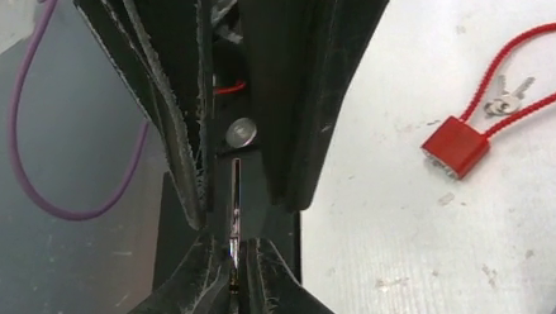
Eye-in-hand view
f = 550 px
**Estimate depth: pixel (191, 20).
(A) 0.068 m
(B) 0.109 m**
B

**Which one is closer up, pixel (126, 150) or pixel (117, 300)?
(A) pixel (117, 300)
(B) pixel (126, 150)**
A

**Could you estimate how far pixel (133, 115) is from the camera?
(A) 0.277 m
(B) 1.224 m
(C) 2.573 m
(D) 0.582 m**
D

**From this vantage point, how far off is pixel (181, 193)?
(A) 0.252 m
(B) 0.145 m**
B

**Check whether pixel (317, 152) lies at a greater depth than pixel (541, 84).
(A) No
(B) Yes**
A

